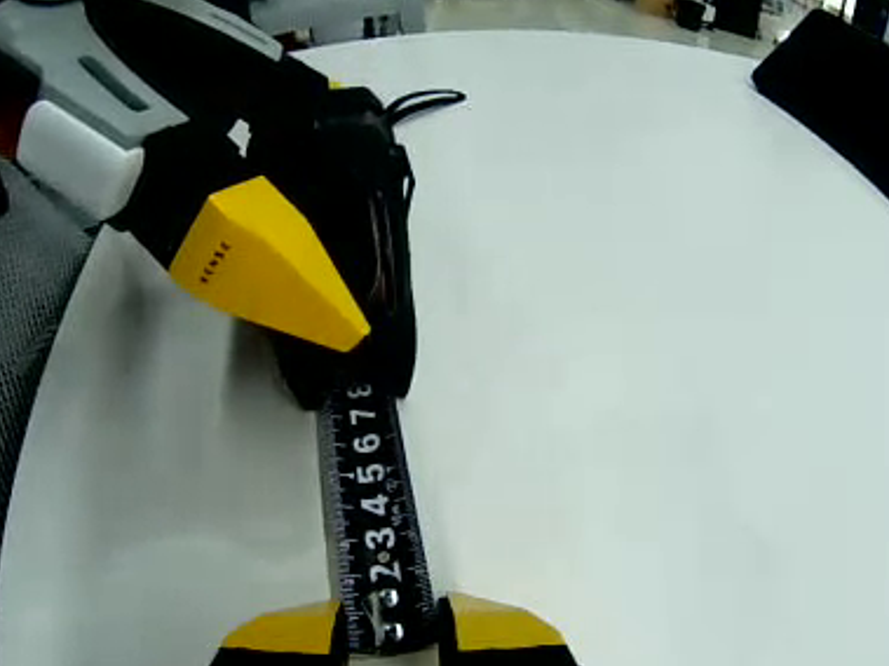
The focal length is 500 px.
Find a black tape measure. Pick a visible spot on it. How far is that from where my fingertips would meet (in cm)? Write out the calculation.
Where the fingertips would meet: pixel (392, 593), depth: about 12.5 cm
Black tape measure: pixel (388, 599), depth: about 11.4 cm
Forward = object depth - fingertip depth = 11.4 - 12.5 = -1.1 cm
Right of the fingertips: about -0.1 cm
Down from the fingertips: about -0.4 cm
Distance = sqrt(forward^2 + right^2 + down^2) = sqrt((-1.1)^2 + (-0.1)^2 + (-0.4)^2) = 1.2 cm
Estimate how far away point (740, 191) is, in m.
0.230
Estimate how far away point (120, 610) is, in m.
0.128
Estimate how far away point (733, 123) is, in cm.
28.9
